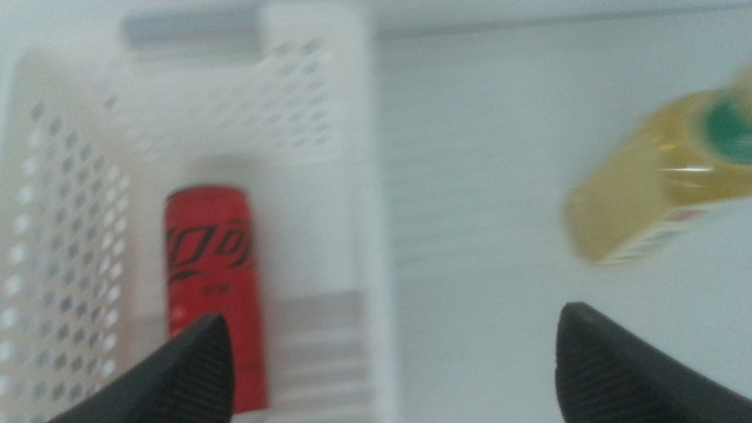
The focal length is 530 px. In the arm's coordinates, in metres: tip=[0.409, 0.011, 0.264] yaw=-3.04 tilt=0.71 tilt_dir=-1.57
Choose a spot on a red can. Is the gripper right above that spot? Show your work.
Red can: at (213, 289)
Spot straight below the gripper: (368, 376)
Offset right in the image ~ -0.084 m
Offset up in the image ~ 0.053 m
Image right, in the arm's axes = (cos(yaw), sin(yaw)) = (cos(-3.04), sin(-3.04)) = (-0.995, -0.101)
Image up, in the arm's axes = (-sin(yaw), cos(yaw)) = (0.101, -0.995)
Move = offset right * image right + offset up * image up = -0.084 * (-0.995, -0.101) + 0.053 * (0.101, -0.995) = (0.089, -0.044) m
New position = tip + move = (0.409, 0.011) + (0.089, -0.044) = (0.498, -0.033) m
Length of the move = sqrt(0.089**2 + (-0.044)**2) = 0.099 m
Lined up (within 0.02 m)? 0.099 >= 0.02, so no
